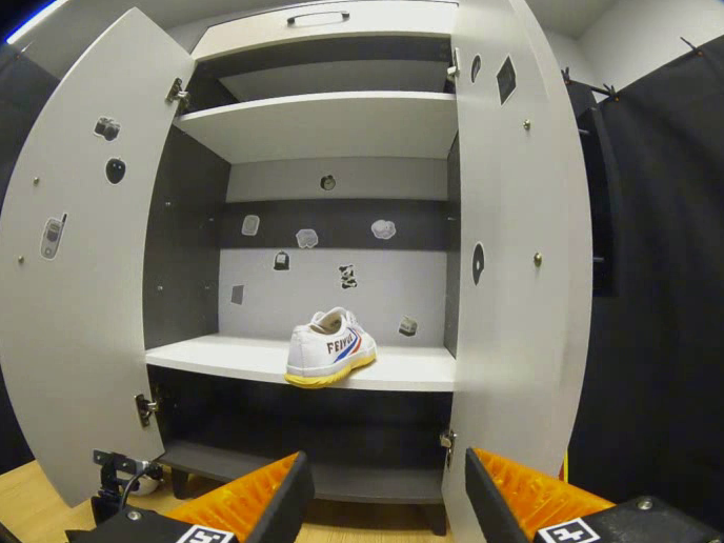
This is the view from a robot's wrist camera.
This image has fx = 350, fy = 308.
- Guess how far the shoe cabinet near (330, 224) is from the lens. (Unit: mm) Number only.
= 704
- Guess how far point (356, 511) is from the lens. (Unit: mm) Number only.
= 457
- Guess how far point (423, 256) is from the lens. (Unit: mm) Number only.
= 680
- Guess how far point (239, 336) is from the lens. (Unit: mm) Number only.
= 686
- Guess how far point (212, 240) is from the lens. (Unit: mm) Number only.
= 677
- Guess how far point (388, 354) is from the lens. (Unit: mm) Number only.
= 565
